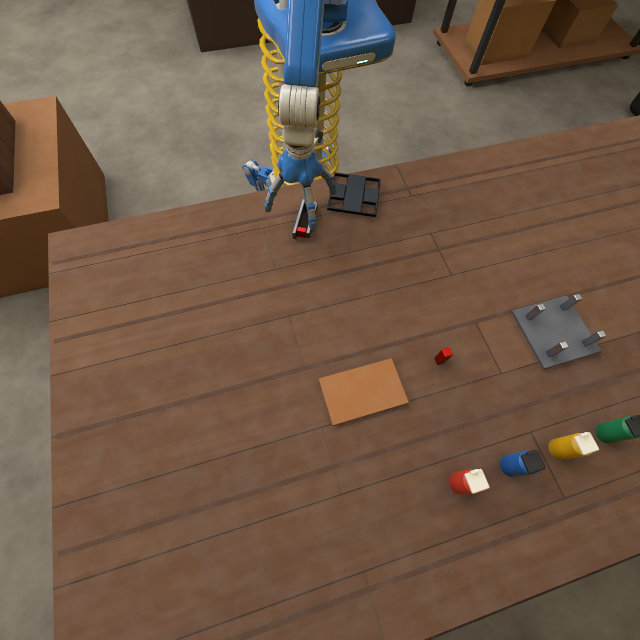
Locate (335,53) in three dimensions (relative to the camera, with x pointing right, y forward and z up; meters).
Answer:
(0.041, 1.037, 0.707)

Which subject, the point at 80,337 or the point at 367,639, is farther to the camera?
the point at 80,337

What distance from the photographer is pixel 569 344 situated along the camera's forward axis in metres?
0.95

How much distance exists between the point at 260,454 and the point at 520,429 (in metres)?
0.57

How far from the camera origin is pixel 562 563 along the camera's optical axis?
2.498ft

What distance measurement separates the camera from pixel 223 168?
2.15 metres

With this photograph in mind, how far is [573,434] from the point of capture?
79.3 cm

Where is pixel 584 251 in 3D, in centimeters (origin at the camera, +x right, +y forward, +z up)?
(73.1, 108.0, 18.9)

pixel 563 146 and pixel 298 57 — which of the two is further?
pixel 563 146

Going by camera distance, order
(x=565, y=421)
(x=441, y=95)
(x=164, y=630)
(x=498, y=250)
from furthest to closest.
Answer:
1. (x=441, y=95)
2. (x=498, y=250)
3. (x=565, y=421)
4. (x=164, y=630)

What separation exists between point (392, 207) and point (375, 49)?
0.42 meters

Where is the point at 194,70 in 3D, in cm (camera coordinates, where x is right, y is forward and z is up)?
(-79.9, 248.8, 158.9)

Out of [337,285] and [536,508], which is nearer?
[536,508]

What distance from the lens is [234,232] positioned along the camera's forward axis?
1.07m

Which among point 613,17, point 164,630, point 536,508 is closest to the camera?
point 164,630

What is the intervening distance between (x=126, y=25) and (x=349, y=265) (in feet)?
9.32

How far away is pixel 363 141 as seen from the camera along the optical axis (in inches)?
89.46

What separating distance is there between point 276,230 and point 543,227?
0.76 m

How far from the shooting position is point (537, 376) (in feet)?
3.02

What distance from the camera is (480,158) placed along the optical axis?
1.22m

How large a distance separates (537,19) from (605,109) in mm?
701

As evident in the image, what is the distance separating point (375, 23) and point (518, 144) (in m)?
0.57

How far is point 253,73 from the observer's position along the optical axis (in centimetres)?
249.5
